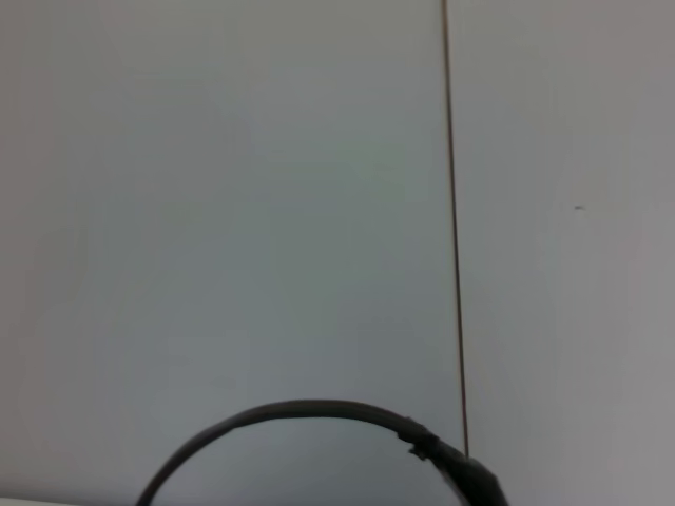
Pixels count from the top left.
range delta pixel (40,296) minus pixel (404,368) (metres) = 0.077
pixel (407,311) depth from viewpoint (metres) = 0.417
pixel (524,97) distance to camera (metres) = 0.388
pixel (321,238) depth (from camera) (metres) = 0.430
